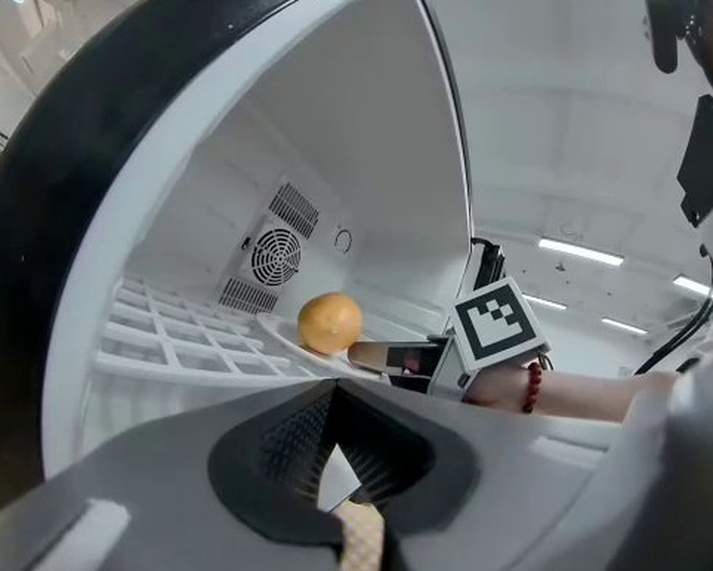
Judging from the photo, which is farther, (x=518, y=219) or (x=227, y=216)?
(x=518, y=219)

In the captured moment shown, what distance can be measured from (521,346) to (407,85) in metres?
0.213

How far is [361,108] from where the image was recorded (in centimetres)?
16.4

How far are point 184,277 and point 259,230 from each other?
0.347 feet

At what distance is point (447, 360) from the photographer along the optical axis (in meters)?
0.174

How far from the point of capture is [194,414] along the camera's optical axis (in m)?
0.062

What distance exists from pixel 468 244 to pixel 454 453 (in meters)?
0.329

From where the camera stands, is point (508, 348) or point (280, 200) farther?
point (280, 200)

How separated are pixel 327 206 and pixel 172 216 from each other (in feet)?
0.738

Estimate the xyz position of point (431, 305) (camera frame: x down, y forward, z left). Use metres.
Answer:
(0.033, 0.350, -0.120)

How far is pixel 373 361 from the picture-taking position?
0.752 ft

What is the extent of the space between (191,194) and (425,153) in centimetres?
23.7

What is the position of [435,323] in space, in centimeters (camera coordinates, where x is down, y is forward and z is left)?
(5.9, 33.9, -12.4)

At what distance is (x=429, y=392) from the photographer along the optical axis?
177 millimetres

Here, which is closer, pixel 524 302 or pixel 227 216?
pixel 524 302

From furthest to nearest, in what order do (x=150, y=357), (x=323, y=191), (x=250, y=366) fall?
(x=323, y=191), (x=250, y=366), (x=150, y=357)

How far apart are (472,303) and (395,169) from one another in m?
0.164

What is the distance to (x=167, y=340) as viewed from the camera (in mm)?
91

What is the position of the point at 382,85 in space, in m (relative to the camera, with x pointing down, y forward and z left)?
(-0.154, 0.135, -0.023)

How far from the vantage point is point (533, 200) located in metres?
2.512

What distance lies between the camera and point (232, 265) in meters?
0.244

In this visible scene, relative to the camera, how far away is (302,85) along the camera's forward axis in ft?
0.487

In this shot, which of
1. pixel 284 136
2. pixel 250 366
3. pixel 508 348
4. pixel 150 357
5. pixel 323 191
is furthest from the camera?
pixel 323 191
